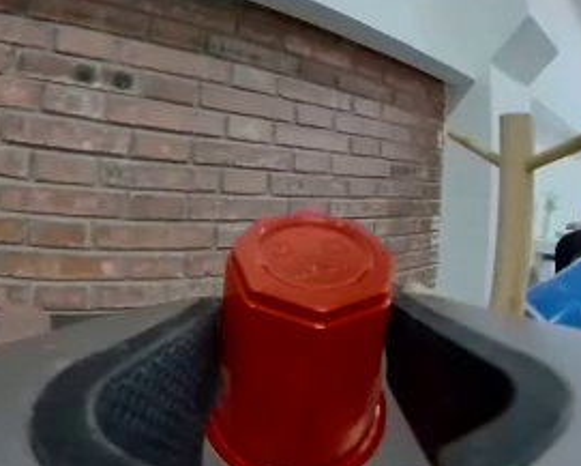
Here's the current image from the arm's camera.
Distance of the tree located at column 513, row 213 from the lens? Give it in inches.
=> 6.6 in.
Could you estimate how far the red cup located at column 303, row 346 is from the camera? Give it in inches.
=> 3.9 in.
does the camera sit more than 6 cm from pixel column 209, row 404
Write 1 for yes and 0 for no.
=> 1
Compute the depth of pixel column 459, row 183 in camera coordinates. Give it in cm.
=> 106.0 cm.
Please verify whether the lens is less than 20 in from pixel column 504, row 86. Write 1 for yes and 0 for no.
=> 0
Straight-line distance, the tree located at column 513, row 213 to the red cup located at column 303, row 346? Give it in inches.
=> 5.8 in.
